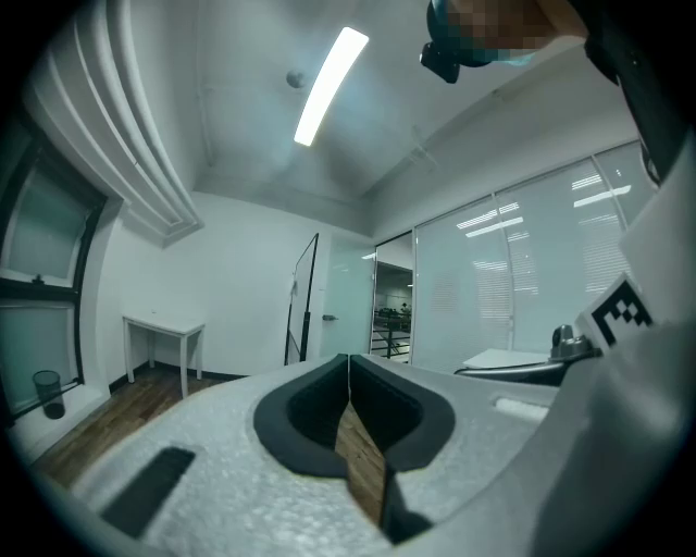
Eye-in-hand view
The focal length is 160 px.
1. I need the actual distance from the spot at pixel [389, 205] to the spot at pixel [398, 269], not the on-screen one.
Best guess: 1.20 m.
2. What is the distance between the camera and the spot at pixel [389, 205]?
The spot at pixel [389, 205] sits about 2.81 m away.
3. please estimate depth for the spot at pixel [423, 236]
2.08 m, roughly.
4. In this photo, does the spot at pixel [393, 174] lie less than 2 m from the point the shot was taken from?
no
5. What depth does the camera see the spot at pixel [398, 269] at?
Approximately 3.04 m.
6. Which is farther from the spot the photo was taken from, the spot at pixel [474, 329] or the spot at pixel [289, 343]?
The more distant is the spot at pixel [289, 343].
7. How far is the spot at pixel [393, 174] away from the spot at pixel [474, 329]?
Straight line: 2.78 m.
